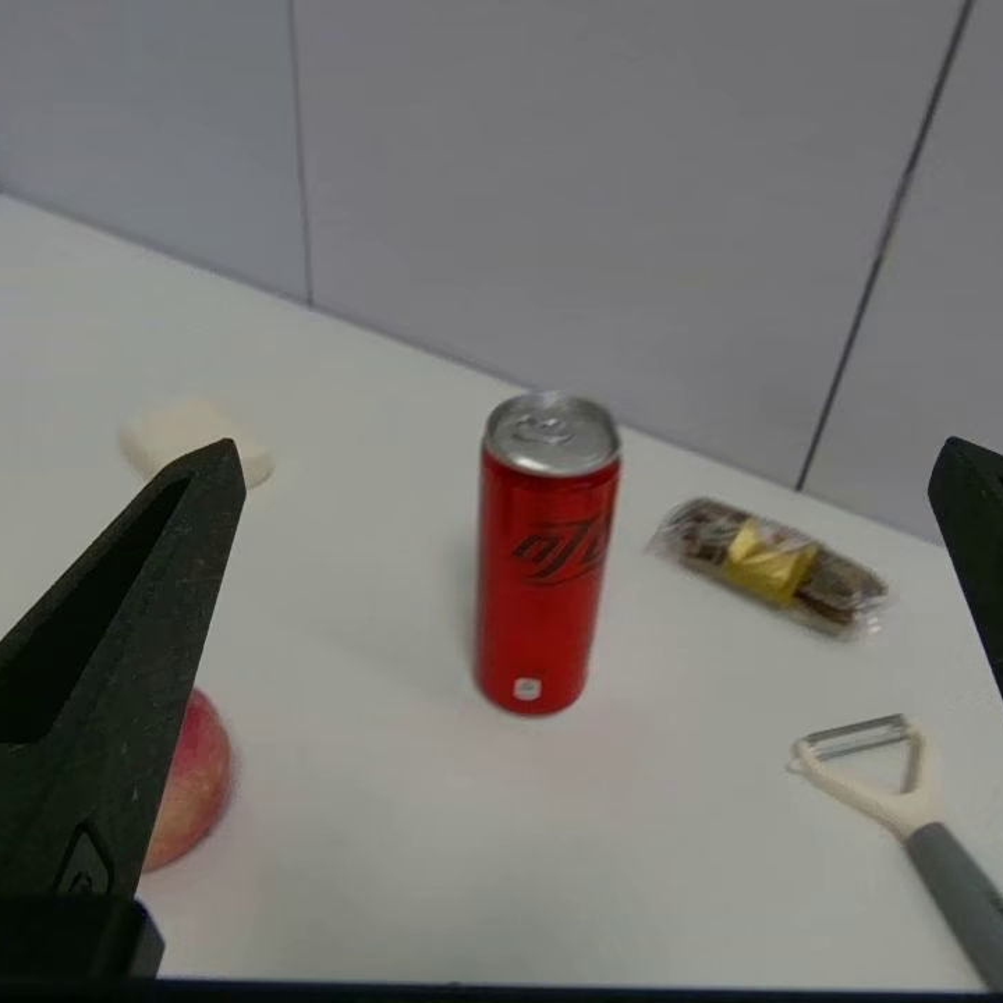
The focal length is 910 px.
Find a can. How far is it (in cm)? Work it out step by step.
Pixel: (548, 587)
Edge pixels: (478, 552), (606, 556)
Apparent size = sqrt((606 - 478)^2 + (556 - 552)^2) = 128 px
Real size: about 5.2 cm
Depth = focal length * real size / apparent size = 910 * 5.2 / 128 = 37.0 cm
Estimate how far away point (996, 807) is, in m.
0.406
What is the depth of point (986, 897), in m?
0.350
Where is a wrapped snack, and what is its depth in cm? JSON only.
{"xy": [771, 564], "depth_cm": 48.8}
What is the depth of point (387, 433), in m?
0.603
